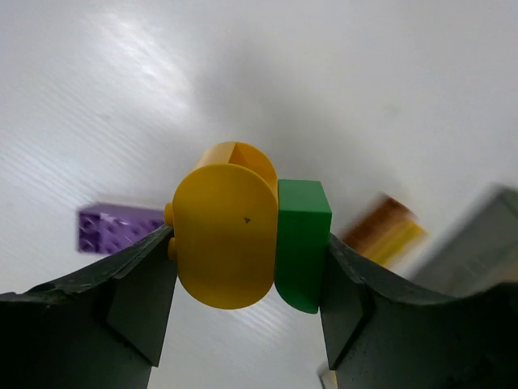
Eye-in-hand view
To find the purple brick located at x=110, y=227 in a copy of this photo flipped top-to-bottom, should you look on the right or left?
Options: right | left
Answer: left
If this picture were rotated 180 degrees, would the purple brick located at x=110, y=227 end up to the right or left of the rounded yellow lego located at x=223, y=211?
Options: right | left
Answer: right
Would the rounded yellow lego located at x=223, y=211 need a longer hook than the purple brick located at x=110, y=227 to pull it in to the camera?
Options: yes | no
Answer: no
From the camera's view, to catch the green lego located at x=304, y=211 before it topples sideways into the rounded yellow lego located at x=223, y=211, put the support on its left or right side?
Options: left | right
Answer: left
